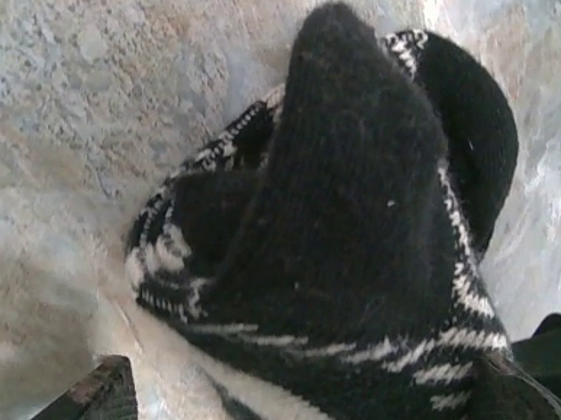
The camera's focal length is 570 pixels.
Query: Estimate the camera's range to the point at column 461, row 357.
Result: About 94 mm
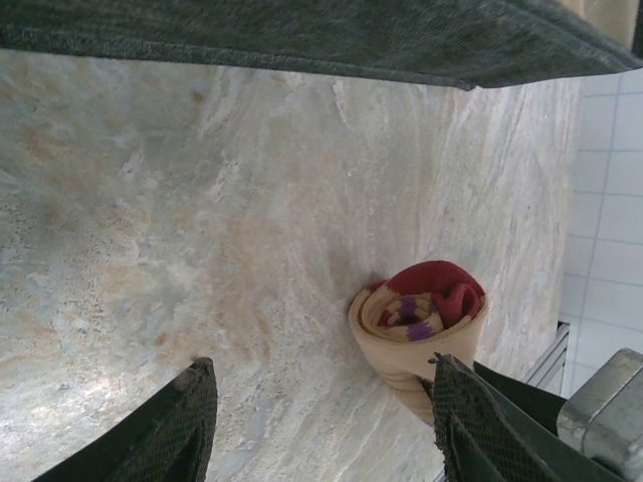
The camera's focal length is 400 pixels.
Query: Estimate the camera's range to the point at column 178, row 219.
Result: About 150 mm
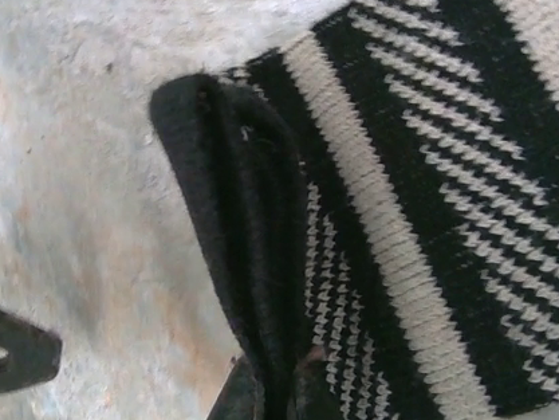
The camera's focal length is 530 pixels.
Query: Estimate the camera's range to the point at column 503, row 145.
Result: About 100 mm
